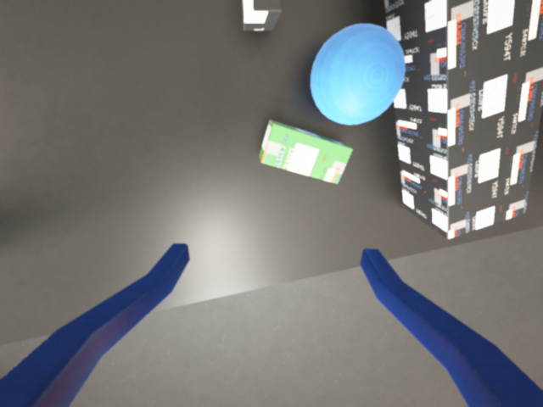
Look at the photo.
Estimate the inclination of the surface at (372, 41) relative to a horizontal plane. around 37 deg
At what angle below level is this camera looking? around 64 deg
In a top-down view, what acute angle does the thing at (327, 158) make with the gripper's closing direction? around 17 deg
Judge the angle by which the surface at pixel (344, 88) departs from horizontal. around 36 deg
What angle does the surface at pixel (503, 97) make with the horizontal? around 0 deg
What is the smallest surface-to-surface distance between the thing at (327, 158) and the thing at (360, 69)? around 1.8 cm
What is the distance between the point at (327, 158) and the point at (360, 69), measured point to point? around 8.3 cm
